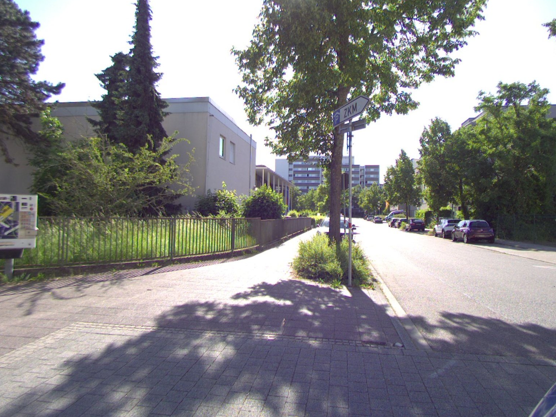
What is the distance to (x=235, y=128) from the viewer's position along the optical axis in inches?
1074

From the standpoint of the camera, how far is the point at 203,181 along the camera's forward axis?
71.6ft

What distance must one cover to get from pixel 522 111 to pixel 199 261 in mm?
27821

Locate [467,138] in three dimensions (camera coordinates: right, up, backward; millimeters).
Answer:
(15518, 5522, -29460)

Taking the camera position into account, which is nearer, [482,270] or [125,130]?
[482,270]

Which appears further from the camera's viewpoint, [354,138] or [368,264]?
[368,264]

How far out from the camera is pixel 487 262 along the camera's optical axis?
11899mm

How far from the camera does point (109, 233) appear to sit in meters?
9.55

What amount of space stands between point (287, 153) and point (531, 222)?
24617 millimetres

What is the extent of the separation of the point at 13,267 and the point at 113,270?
6.42ft

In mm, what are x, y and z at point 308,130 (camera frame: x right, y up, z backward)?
(915, 2314, -11023)

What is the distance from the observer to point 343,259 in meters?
8.59

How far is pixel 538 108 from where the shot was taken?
87.1ft

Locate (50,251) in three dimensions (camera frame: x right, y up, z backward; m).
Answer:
(-5.01, -0.92, -7.97)

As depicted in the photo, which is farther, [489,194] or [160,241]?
[489,194]

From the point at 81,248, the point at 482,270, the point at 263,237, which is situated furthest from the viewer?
the point at 263,237

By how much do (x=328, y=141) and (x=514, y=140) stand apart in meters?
23.8

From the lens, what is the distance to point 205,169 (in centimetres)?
2183

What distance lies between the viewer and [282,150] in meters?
11.9

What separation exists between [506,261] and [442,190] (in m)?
21.0

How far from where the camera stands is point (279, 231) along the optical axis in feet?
60.5

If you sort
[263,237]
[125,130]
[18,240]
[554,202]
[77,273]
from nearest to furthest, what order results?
1. [18,240]
2. [77,273]
3. [263,237]
4. [125,130]
5. [554,202]

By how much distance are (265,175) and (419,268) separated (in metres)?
43.4
